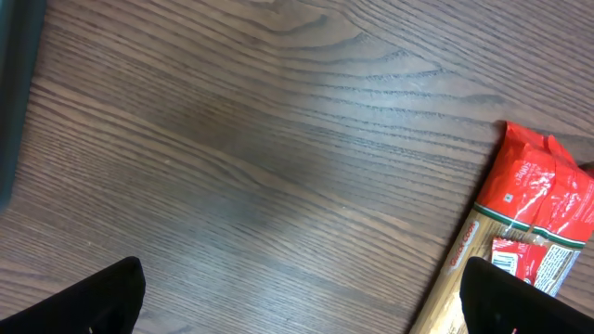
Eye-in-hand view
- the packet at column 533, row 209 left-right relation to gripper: right
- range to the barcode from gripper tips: 7.6in
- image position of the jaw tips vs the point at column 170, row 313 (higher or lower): higher
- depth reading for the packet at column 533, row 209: 8.3in
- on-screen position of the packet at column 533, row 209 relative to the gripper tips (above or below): above
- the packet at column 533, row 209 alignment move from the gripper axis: 6.6in to the right; 1.8in down
